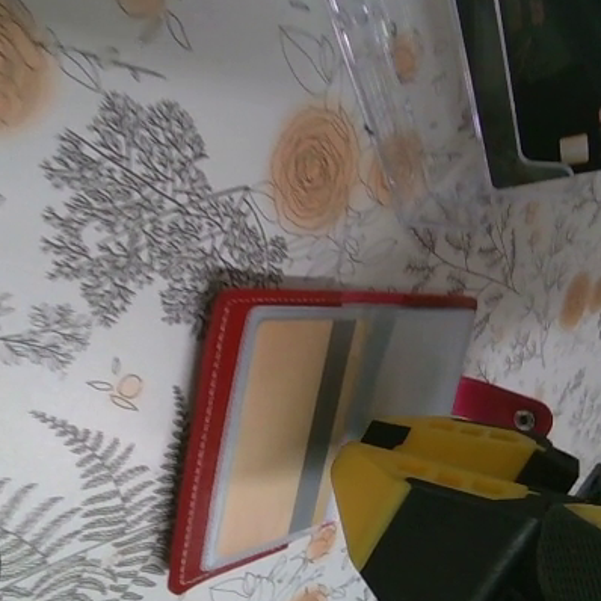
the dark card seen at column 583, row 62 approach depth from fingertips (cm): 12.3
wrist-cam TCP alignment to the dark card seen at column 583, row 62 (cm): right by 9.7 / up by 6.5
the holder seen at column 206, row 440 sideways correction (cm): left by 1.8
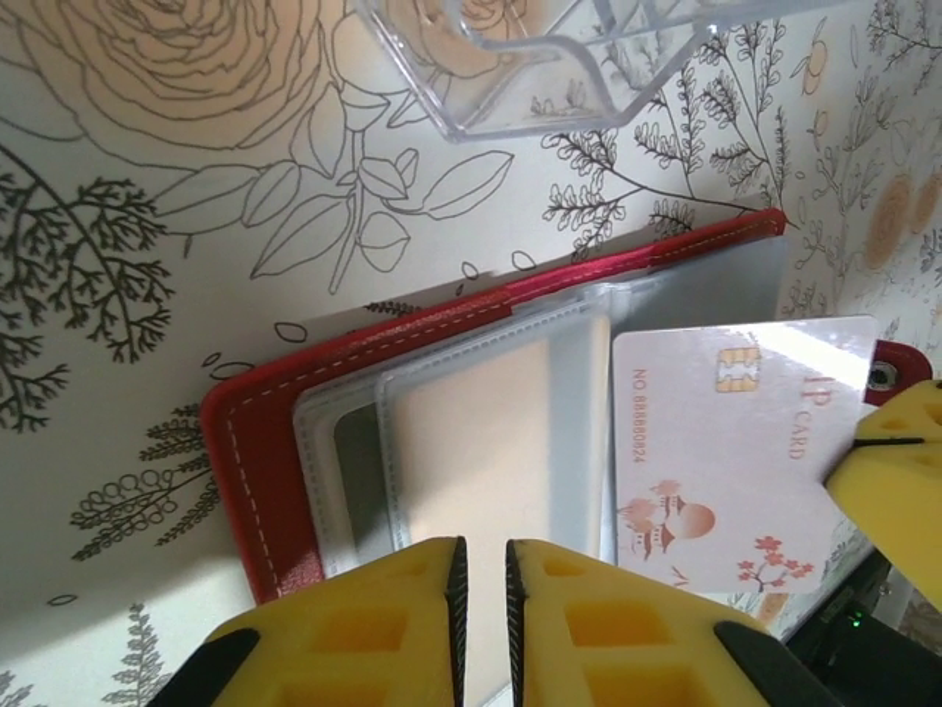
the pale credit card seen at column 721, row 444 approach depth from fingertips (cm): 4.4
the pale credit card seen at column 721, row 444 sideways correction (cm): right by 5.6
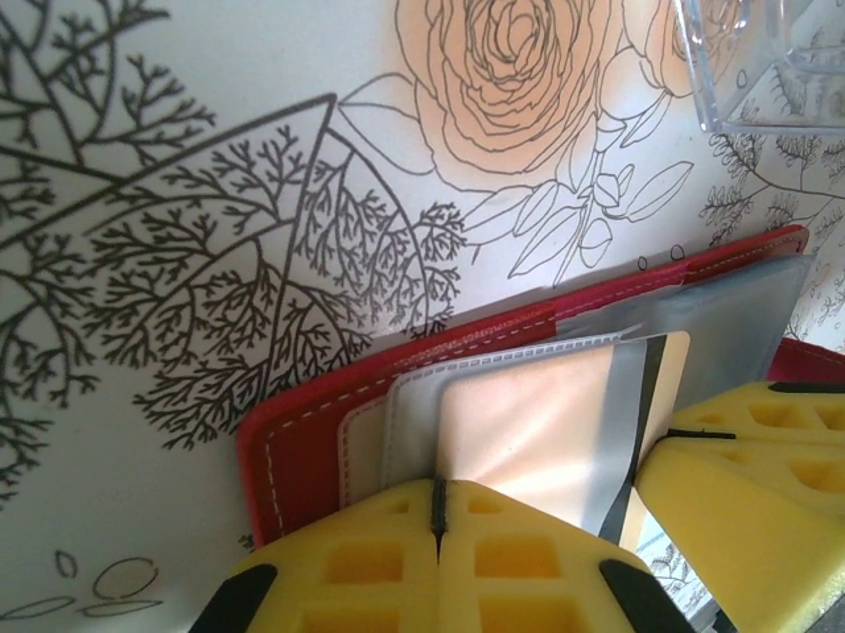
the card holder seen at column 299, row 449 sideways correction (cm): left by 1.9
